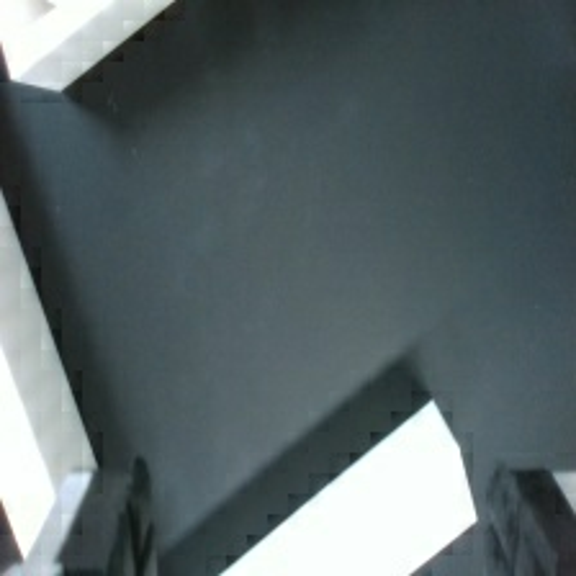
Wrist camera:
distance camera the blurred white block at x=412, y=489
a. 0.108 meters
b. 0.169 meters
b
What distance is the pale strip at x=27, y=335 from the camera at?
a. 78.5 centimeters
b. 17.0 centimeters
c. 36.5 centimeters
b
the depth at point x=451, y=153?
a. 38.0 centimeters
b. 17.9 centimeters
b
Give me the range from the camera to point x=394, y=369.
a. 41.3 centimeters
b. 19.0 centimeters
b
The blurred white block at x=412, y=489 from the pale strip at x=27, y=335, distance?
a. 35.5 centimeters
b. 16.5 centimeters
b
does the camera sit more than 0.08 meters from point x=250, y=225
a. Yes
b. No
a
